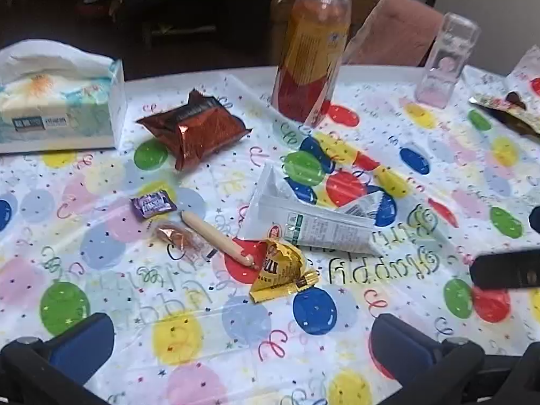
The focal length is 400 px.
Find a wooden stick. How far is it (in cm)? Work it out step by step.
Pixel: (222, 242)
Endpoints: (180, 213), (253, 265)
Size in the image = √((253 - 180)² + (265 - 213)²) = 90 px
Real size ≈ 8.3 cm
Distance from the camera = focal length · real size / size in the image = 400 · 8.3 / 90 = 36.9 cm
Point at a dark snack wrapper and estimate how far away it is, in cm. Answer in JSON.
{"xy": [195, 129], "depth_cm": 38.4}
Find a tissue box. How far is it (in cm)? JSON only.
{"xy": [49, 110], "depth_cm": 35.7}
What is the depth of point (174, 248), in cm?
35.0
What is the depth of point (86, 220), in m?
0.36
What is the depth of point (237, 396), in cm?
27.8
